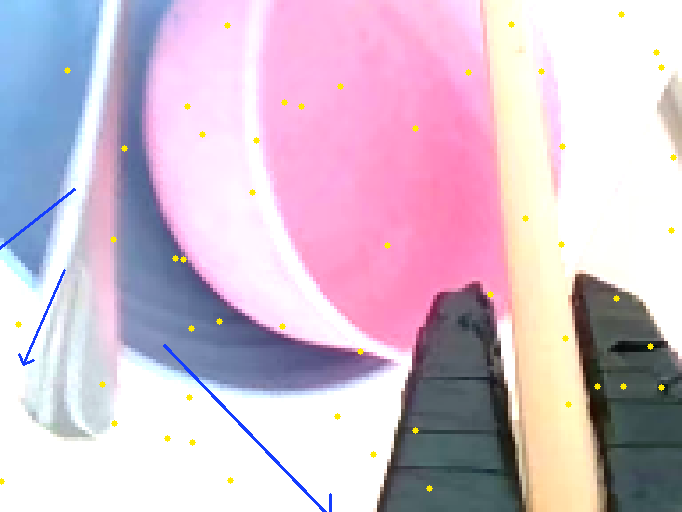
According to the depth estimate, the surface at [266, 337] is 231 mm from the camera.
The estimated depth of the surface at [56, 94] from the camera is 211 mm.
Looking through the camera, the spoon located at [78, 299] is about 189 mm away.
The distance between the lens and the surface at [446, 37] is 246 mm.
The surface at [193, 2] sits 209 mm from the camera.
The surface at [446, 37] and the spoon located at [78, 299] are 117 mm apart.
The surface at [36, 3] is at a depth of 212 mm.
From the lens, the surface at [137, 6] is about 226 mm away.
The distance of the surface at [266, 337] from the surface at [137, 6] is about 82 mm.
